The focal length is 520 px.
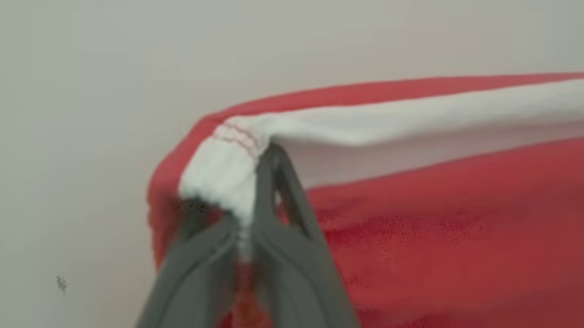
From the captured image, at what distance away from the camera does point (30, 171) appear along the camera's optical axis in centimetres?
25.2

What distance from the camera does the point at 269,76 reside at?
0.312 metres

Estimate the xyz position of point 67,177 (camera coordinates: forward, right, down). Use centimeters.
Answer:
(26.3, -11.8, 0.7)

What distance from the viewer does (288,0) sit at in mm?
305

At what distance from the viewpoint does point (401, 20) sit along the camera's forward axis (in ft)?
1.172

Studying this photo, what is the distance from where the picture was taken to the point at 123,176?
280mm

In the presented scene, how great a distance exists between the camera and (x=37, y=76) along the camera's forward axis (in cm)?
24.0

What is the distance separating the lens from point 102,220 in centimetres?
28.1

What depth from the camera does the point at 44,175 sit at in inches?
10.10

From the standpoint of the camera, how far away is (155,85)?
0.274m
